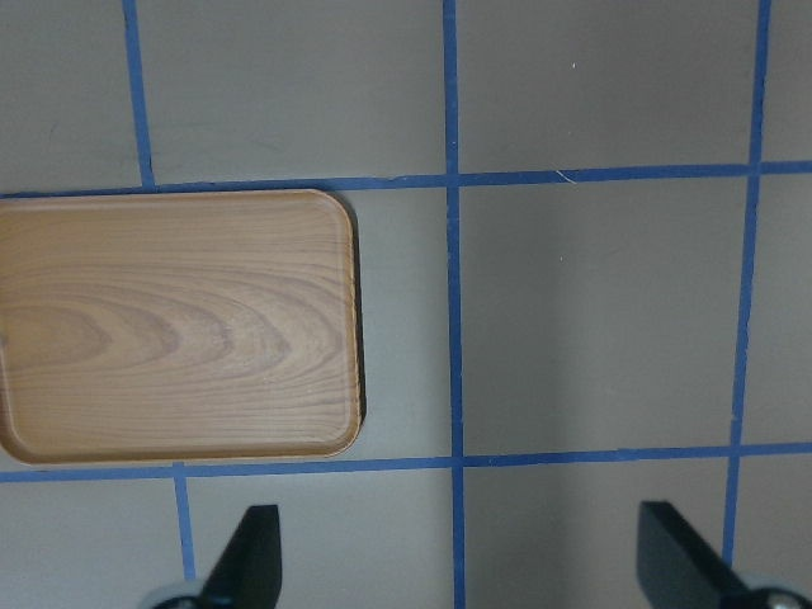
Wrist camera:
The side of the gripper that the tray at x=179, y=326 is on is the left.
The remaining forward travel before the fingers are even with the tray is 329 mm.
